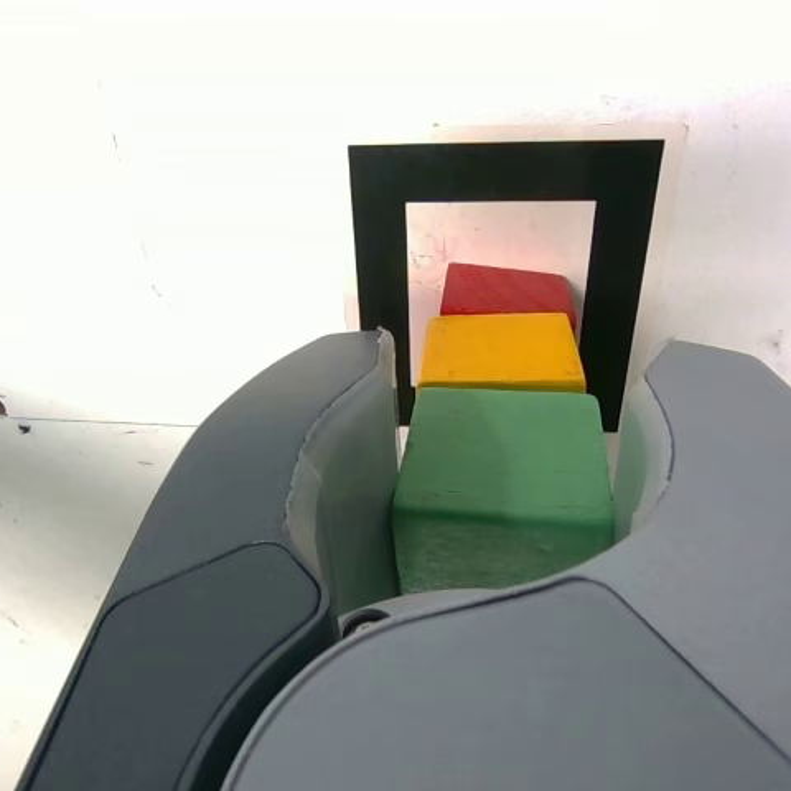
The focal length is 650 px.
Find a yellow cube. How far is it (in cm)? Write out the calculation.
Location: (500, 350)
Edge pixels: (425, 347), (576, 352)
Apparent size = sqrt((576 - 425)^2 + (352 - 347)^2) = 151 px
Actual size ≈ 3.9 cm
Depth = focal length * actual size / apparent size = 650 * 3.9 / 151 = 16.8 cm
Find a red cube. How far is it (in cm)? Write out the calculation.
Location: (478, 289)
Edge pixels: (444, 287), (572, 303)
Apparent size = sqrt((572 - 444)^2 + (303 - 287)^2) = 129 px
Actual size ≈ 4.1 cm
Depth = focal length * actual size / apparent size = 650 * 4.1 / 129 = 20.7 cm
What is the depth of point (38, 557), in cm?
32.6
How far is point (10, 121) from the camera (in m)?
0.215
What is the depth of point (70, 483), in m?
0.297
